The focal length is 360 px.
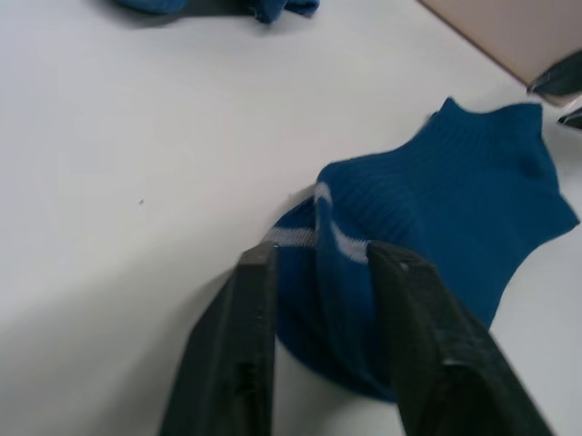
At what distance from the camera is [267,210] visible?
0.134 metres

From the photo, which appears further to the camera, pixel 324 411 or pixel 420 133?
pixel 420 133

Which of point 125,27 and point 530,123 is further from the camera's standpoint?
point 530,123

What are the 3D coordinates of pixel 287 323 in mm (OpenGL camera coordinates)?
(-1, -30, -100)

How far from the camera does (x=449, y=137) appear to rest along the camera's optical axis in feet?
0.629

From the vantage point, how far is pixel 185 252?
111mm

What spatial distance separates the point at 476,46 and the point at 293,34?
0.798ft

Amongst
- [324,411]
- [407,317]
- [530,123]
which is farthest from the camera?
[530,123]

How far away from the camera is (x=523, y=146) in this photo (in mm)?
203

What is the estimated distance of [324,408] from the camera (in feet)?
0.313

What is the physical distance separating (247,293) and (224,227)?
0.054 m

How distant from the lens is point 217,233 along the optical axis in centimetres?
11.9

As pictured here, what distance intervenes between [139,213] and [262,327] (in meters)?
0.068

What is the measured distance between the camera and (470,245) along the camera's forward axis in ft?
0.480

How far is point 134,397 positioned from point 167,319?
0.80 inches

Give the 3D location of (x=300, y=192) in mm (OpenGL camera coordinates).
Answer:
(4, 10, -146)

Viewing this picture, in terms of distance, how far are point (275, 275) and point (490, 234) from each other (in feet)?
0.384

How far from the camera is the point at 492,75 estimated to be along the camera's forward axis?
13.35 inches

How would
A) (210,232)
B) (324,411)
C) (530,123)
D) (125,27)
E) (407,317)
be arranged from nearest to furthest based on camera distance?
(407,317) < (324,411) < (210,232) < (125,27) < (530,123)

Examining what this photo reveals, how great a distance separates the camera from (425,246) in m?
0.129

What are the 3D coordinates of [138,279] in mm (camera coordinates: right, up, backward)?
(-43, -18, -101)

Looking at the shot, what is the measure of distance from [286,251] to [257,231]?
18mm

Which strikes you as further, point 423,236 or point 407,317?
point 423,236
